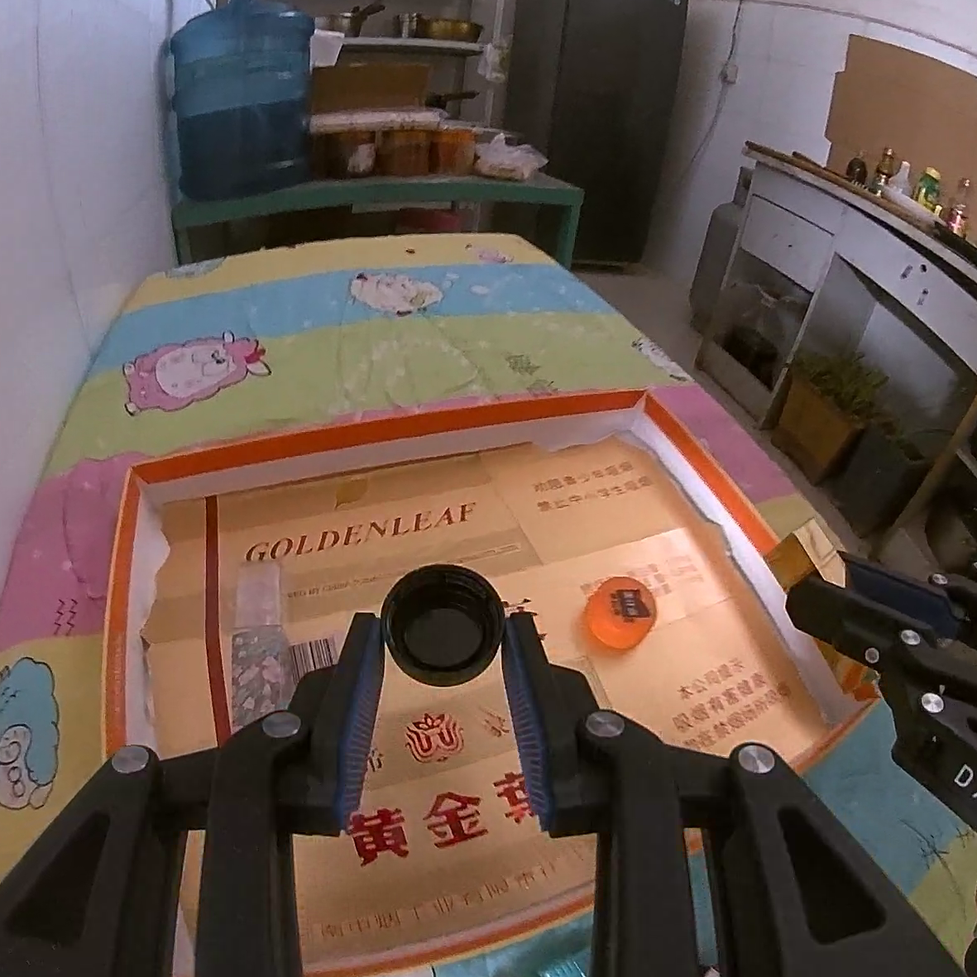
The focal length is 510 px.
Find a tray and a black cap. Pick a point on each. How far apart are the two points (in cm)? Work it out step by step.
Tray: at (642, 403), depth ≈ 29.8 cm
Black cap: at (443, 622), depth ≈ 12.6 cm
Gap in the image plane ≈ 15.3 cm
Depth gap = 29.8 − 12.6 = 17.2 cm
Straight-line distance = √(gap in the image plane² + depth gap²) = √(15.3² + 17.2²) = 23.0 cm
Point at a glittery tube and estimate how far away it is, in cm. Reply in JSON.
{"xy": [257, 647], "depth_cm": 17.0}
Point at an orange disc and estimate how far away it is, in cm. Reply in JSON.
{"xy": [621, 610], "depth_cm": 20.2}
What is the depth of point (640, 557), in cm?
23.8
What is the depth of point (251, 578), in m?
0.189
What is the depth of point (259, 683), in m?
0.161
